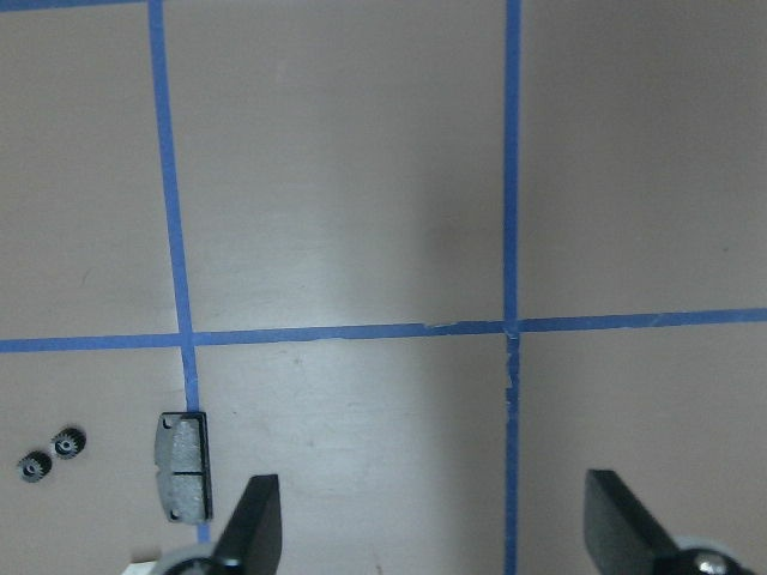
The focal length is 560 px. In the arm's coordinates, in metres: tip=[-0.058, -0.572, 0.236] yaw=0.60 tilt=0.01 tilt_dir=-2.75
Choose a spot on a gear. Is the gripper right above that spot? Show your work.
Gear: pixel (32, 467)
Where the gripper would land: (411, 330)
Gap right in the image ≈ -0.293 m
Gap up in the image ≈ -0.101 m
Image right, in the arm's axes = (cos(yaw), sin(yaw)) = (cos(0.60), sin(0.60)) = (0.825, 0.565)
Image up, in the arm's axes = (-sin(yaw), cos(yaw)) = (-0.565, 0.825)
Move = gap right · image right + gap up · image up = -0.293 · (0.825, 0.565) + (-0.101) · (-0.565, 0.825) = (-0.185, -0.249) m
New position = tip + move = (-0.058, -0.572) + (-0.185, -0.249) = (-0.243, -0.821) m
Length of the move = √((-0.185)² + (-0.249)²) = 0.310 m
Lined up (within 0.02 m)? 0.310 ≥ 0.02, so no
